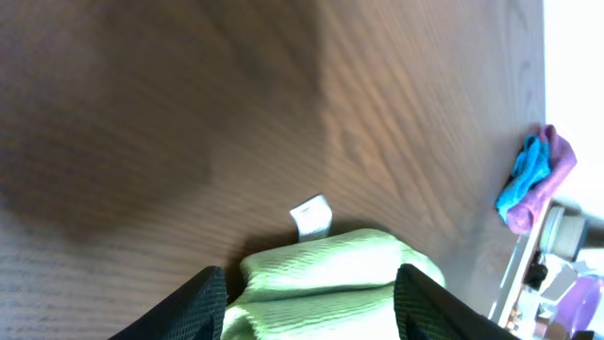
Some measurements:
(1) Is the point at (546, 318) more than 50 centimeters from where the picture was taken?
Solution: Yes.
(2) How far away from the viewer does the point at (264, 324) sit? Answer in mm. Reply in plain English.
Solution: Relative to the camera, the point at (264, 324) sits at a depth of 128 millimeters.
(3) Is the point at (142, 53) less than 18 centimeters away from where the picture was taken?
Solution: Yes.
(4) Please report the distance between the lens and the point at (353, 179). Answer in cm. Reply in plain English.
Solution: The distance from the camera to the point at (353, 179) is 20.0 centimeters.
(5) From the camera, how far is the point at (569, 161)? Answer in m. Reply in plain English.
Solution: The point at (569, 161) appears at a camera distance of 0.553 meters.
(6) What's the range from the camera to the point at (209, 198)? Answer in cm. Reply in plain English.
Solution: From the lens, the point at (209, 198) is about 12.9 centimeters away.
